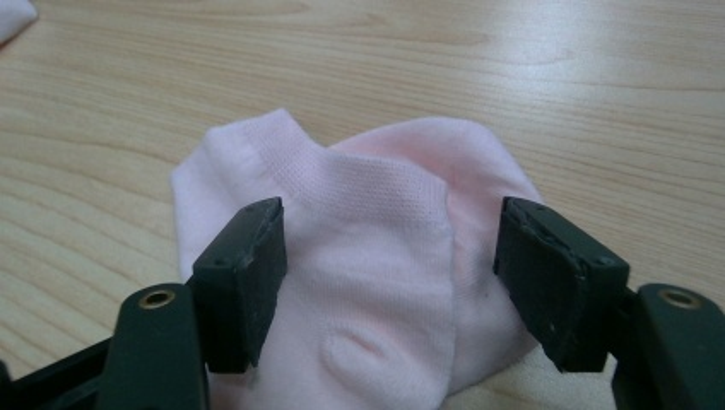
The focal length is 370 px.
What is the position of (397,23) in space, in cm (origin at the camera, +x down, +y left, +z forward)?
(-8.1, -1.6, 16.5)

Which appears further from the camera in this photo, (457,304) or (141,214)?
(141,214)

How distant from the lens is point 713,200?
114 mm

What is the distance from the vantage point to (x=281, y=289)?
0.300 feet

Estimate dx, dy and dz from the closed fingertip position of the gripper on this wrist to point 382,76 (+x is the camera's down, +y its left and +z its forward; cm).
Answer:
(-5.8, 0.1, 3.7)

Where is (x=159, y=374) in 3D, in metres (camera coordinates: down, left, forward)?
(0.023, 0.027, 0.050)

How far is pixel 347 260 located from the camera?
0.09 metres

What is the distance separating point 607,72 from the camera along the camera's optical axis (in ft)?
0.47

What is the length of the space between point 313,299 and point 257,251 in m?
0.02

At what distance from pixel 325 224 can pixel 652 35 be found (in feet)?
0.52

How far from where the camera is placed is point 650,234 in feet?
0.36

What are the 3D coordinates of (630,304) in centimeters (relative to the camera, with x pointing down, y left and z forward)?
(1.8, -4.7, 6.5)

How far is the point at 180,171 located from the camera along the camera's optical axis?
12.8cm

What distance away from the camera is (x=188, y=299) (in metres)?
0.06

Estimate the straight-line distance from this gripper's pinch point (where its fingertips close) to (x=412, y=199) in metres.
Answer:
0.02

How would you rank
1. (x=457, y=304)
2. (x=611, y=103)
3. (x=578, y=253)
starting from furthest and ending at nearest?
(x=611, y=103) → (x=457, y=304) → (x=578, y=253)

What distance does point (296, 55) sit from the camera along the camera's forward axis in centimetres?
15.8

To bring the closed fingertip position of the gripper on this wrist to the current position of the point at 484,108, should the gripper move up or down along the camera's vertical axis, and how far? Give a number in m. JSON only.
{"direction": "up", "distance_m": 0.042}

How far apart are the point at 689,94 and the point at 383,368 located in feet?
0.49

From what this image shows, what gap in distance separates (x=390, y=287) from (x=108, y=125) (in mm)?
131

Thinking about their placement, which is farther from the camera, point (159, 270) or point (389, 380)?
point (159, 270)

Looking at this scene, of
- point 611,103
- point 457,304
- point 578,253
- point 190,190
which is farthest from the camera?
point 611,103

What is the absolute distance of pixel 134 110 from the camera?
0.486 feet

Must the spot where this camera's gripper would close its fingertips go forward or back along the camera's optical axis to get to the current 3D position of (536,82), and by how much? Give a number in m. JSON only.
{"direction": "forward", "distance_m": 0.030}

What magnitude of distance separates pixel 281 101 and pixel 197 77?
4.1cm

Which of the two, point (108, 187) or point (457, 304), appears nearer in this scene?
point (457, 304)

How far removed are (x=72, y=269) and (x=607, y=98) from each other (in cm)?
19.3
